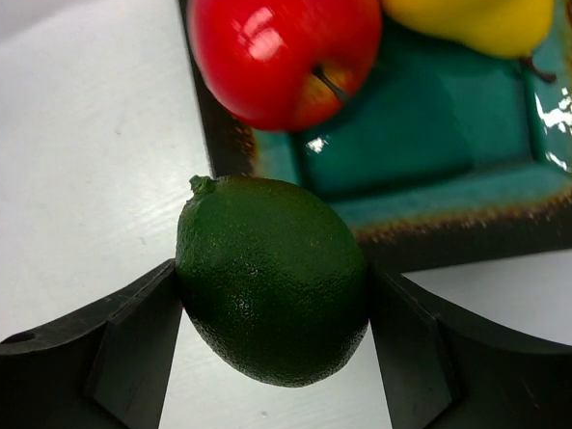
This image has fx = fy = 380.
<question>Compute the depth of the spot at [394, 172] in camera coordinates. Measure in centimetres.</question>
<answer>19.7</answer>
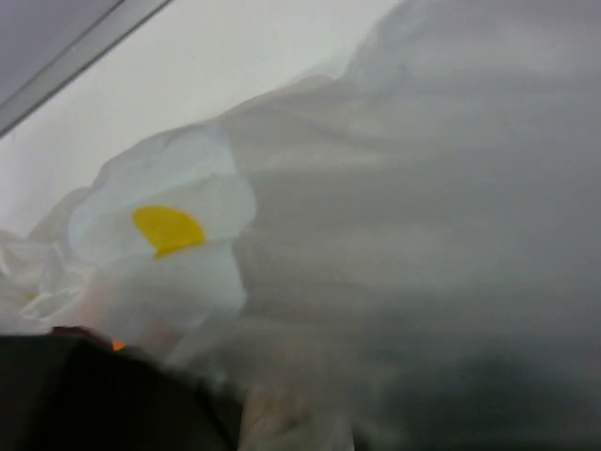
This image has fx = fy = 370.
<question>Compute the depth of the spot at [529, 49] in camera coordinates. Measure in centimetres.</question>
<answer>13.8</answer>
